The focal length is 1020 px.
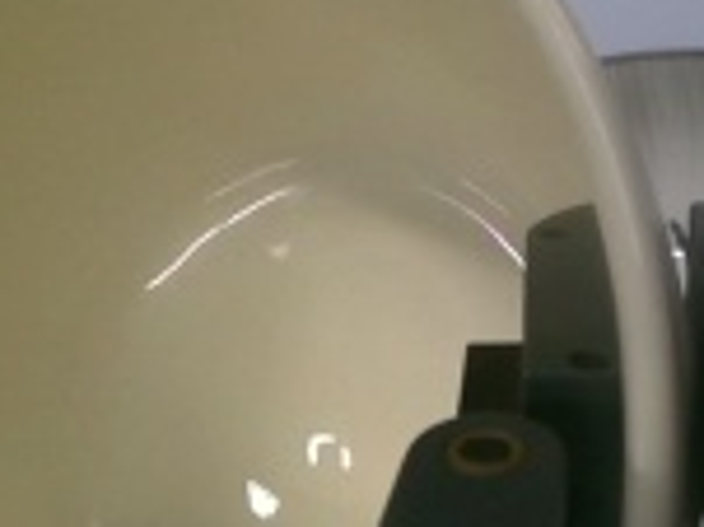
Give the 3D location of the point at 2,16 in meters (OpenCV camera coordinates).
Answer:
(-0.045, -0.033, 0.143)

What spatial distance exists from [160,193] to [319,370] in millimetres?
38

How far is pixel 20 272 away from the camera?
0.167 metres

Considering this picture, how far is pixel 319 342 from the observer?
0.472 feet

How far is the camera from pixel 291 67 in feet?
0.442

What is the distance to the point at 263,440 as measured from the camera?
0.146 meters

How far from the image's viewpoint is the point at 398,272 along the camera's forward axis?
0.451 feet

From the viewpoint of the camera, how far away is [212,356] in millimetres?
153

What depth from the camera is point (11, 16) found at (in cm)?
14.4

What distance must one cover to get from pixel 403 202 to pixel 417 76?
0.074ft

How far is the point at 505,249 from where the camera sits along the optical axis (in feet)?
0.416

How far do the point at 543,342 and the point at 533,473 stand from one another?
13 mm

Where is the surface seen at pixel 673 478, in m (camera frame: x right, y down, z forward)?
(0.024, 0.016, 0.072)

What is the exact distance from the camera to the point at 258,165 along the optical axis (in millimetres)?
151

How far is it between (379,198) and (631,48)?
0.120 m

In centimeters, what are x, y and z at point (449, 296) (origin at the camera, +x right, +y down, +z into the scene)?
(1.3, 0.4, 13.3)

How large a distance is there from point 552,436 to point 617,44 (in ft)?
0.609

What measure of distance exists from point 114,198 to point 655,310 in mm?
106
